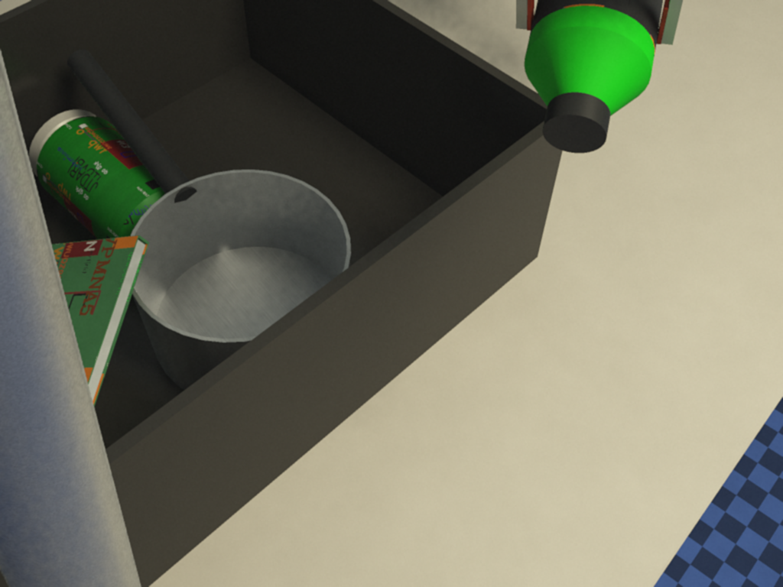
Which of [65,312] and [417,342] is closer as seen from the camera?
[65,312]

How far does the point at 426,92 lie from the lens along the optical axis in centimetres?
78.8

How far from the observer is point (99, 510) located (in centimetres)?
26.7

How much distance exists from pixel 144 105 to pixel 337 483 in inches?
17.63

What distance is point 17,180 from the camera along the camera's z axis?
17.9cm

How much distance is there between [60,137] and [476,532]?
1.571 ft

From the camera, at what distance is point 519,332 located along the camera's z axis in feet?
2.536

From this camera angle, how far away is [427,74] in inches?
30.41

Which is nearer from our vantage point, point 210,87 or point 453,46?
point 453,46

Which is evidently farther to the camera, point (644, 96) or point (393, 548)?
point (644, 96)

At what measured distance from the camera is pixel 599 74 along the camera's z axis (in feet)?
1.379

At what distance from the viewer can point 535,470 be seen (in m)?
0.696

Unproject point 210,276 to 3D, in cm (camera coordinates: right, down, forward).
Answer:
(-15.7, -1.5, 79.1)

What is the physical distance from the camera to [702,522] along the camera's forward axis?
5.334 feet

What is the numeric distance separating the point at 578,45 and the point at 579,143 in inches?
1.78

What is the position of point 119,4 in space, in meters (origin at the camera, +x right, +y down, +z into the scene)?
(-0.243, -0.259, 0.814)

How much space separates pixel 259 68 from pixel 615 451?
54.6 cm
